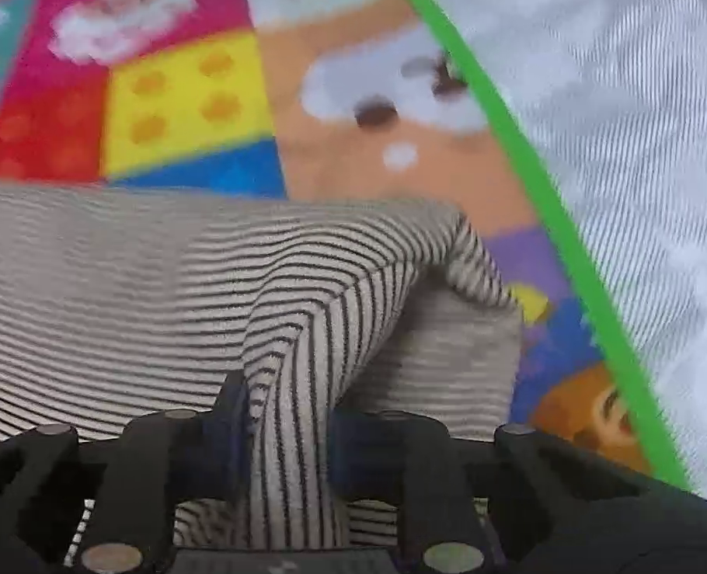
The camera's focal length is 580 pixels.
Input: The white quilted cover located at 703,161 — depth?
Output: 0.235 metres
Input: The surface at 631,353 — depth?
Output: 0.193 metres
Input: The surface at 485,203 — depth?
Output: 0.236 metres
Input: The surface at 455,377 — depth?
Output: 0.141 metres
